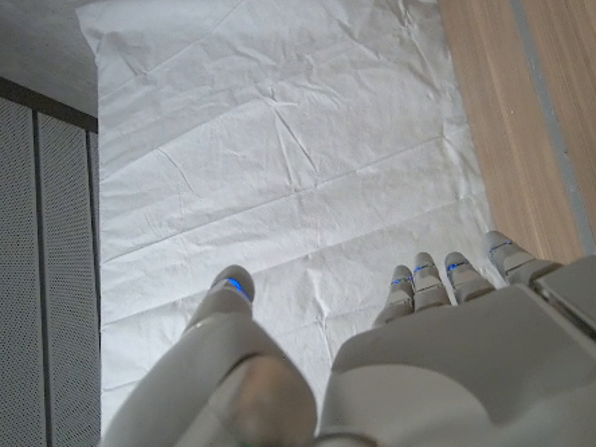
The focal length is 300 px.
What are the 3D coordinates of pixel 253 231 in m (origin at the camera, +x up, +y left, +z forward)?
(-0.015, 0.083, 0.608)

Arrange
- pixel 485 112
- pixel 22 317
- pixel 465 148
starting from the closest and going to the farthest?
pixel 485 112, pixel 465 148, pixel 22 317

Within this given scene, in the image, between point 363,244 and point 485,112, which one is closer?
point 485,112

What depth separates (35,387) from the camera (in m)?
1.24

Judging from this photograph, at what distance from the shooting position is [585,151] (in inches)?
6.81

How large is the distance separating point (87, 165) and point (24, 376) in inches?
32.96

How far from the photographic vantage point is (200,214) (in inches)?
26.17

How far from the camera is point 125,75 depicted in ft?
2.74

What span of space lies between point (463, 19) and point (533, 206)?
0.879ft

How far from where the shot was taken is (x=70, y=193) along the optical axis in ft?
4.95

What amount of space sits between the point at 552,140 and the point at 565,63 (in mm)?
57

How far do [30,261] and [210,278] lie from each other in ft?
3.54

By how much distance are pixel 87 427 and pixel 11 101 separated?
3.999 ft

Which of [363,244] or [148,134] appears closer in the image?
[363,244]

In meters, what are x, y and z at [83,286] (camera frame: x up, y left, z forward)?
(-0.252, 0.896, 1.461)

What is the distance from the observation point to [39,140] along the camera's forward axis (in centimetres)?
145.9

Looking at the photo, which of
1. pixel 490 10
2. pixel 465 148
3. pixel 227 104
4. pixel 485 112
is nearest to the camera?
pixel 490 10

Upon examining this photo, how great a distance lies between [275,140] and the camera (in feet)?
2.02

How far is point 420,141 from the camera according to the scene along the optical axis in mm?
506

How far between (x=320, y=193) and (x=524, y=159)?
0.35 m

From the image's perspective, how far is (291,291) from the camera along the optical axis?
0.55 m

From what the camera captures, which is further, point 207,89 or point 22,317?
point 22,317

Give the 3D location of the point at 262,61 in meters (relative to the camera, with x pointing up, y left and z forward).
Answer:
(0.309, 0.067, 0.651)
